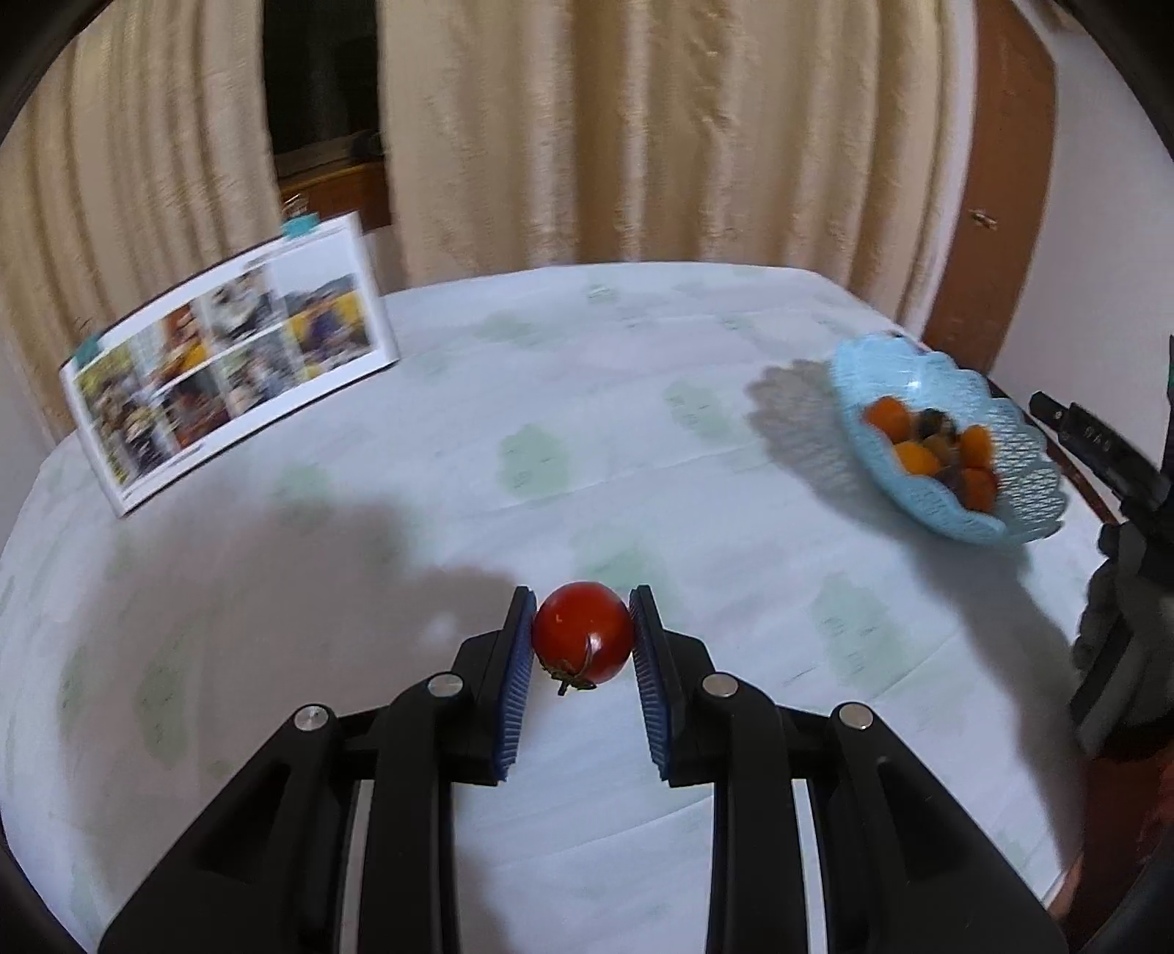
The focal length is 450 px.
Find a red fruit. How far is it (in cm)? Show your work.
Position in the image: (580, 637)
Opposite edges: (538, 659), (626, 608)
Span in the image = √((626 − 538)² + (659 − 608)²) = 102 px
True span ≈ 2.5 cm
Distance from the camera = focal length × true span / span in the image = 450 × 2.5 / 102 = 11.0 cm
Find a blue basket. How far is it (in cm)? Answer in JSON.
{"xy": [874, 365], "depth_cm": 30.2}
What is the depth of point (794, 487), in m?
0.257
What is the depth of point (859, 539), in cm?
22.6
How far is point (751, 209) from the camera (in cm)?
72.7
